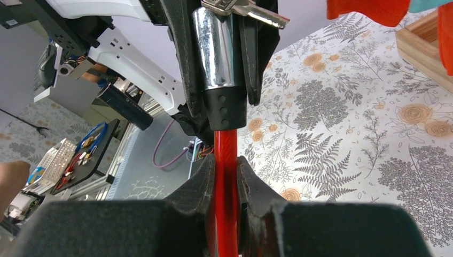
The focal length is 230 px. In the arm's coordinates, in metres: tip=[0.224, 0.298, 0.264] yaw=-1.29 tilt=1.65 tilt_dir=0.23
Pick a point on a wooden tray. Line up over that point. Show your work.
Wooden tray: pixel (417, 42)
Where the gripper would land: below the image
Offset right in the image ≈ 0.229 m
Offset up in the image ≈ 0.268 m
Image right, in the arm's axes = (cos(yaw), sin(yaw)) = (cos(-1.29), sin(-1.29)) = (0.277, -0.961)
Image up, in the arm's axes = (-sin(yaw), cos(yaw)) = (0.961, 0.277)
Move = offset right × image right + offset up × image up = 0.229 × (0.277, -0.961) + 0.268 × (0.961, 0.277) = (0.321, -0.146) m
Target = tip + move = (0.224, 0.298) + (0.321, -0.146) = (0.545, 0.152) m
Distance to move = √(0.321² + (-0.146)²) = 0.353 m
Lined up already (within 0.02 m)? 0.353 ≥ 0.02, so no
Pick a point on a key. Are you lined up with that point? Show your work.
Key: pixel (252, 10)
Where the gripper would land: below the image
Offset right in the image ≈ 0.055 m
Offset up in the image ≈ 0.023 m
Image right, in the arm's axes = (cos(yaw), sin(yaw)) = (cos(-1.29), sin(-1.29)) = (0.277, -0.961)
Image up, in the arm's axes = (-sin(yaw), cos(yaw)) = (0.961, 0.277)
Move = offset right × image right + offset up × image up = 0.055 × (0.277, -0.961) + 0.023 × (0.961, 0.277) = (0.037, -0.046) m
Target = tip + move = (0.224, 0.298) + (0.037, -0.046) = (0.261, 0.252) m
Distance to move = √(0.037² + (-0.046)²) = 0.059 m
Lined up (within 0.02 m)? 0.059 ≥ 0.02, so no
